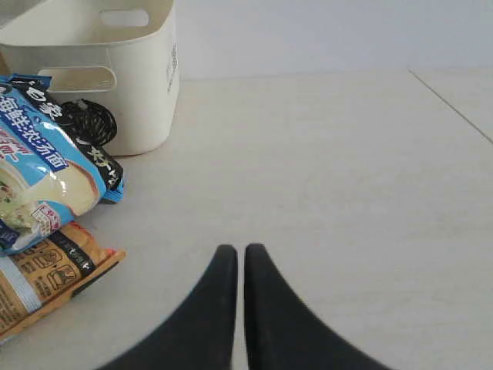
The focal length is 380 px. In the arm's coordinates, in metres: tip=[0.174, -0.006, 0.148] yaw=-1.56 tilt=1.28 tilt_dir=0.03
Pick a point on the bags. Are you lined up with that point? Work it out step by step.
Bags: at (38, 177)
Where the gripper would land, going straight down: below the image
Offset right in the image ≈ -0.171 m
Offset up in the image ≈ 0.170 m
Image right, in the arm's axes = (cos(yaw), sin(yaw)) = (cos(-1.56), sin(-1.56)) = (0.011, -1.000)
Image up, in the arm's axes = (-sin(yaw), cos(yaw)) = (1.000, 0.011)
Move = offset right × image right + offset up × image up = -0.171 × (0.011, -1.000) + 0.170 × (1.000, 0.011) = (0.168, 0.173) m
New position = tip + move = (0.174, -0.006) + (0.168, 0.173) = (0.342, 0.167) m
Distance to move = √(0.168² + 0.173²) = 0.241 m
Lined up (within 0.02 m)? 0.241 ≥ 0.02, so no
